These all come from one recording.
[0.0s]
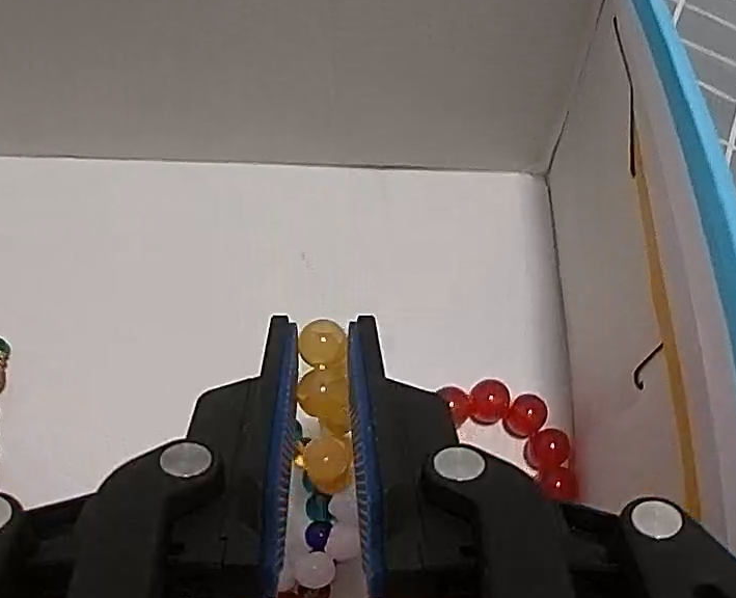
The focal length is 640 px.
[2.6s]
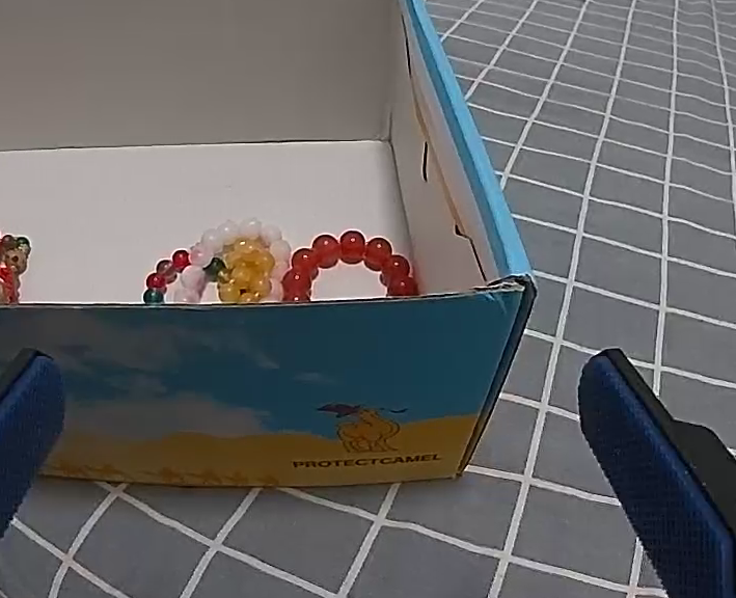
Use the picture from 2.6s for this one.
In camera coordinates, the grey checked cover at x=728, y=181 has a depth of 37.6 centimeters.
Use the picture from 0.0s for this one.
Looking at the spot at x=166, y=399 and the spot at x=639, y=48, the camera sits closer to the spot at x=639, y=48.
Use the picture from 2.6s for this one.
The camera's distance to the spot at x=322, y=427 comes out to 20.7 centimeters.
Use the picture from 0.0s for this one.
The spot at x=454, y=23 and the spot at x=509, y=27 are 1.8 centimeters apart.
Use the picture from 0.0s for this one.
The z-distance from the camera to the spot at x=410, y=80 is 21.3 centimeters.
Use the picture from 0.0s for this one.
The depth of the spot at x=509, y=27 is 18.8 centimeters.
